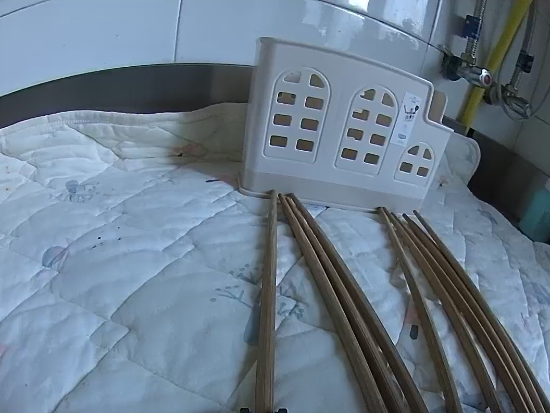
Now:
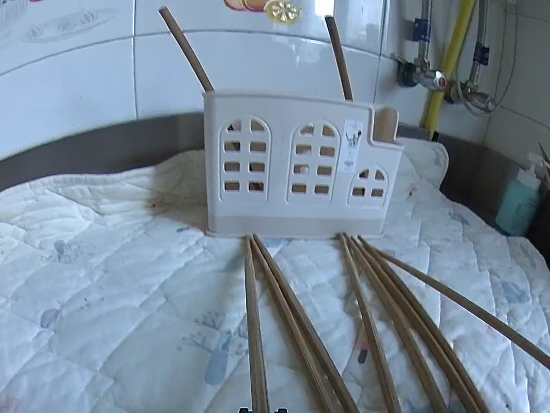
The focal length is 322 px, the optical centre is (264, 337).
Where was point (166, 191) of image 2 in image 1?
[197, 141]
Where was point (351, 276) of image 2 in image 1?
[396, 249]
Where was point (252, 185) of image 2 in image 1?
[300, 143]
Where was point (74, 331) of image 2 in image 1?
[83, 272]
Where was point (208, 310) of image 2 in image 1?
[246, 263]
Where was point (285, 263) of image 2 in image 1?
[327, 227]
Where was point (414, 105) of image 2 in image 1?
[455, 98]
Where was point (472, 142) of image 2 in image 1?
[503, 145]
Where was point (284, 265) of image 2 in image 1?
[327, 228]
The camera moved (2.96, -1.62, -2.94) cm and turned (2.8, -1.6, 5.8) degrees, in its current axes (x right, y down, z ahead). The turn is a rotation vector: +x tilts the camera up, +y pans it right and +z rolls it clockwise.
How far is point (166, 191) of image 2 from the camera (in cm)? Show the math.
Same point in image 1: (197, 141)
Lens distortion: too large to triangulate
Depth ≈ 32.5 cm
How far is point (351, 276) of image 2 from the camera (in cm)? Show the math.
Same point in image 1: (396, 249)
Lens distortion: too large to triangulate
Depth ≈ 26.4 cm
